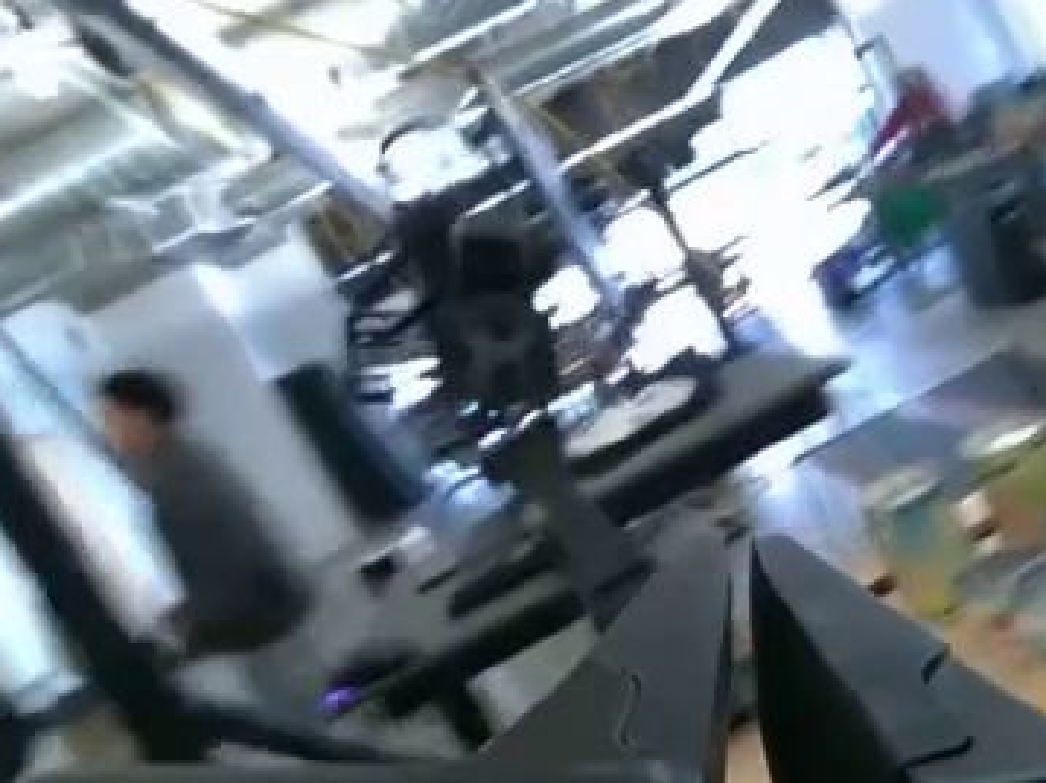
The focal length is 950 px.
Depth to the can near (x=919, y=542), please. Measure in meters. I'd estimate 0.660 m.
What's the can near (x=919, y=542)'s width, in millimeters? Looks like 58 mm.
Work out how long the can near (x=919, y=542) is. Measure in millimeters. Roughly 105 mm at its longest.
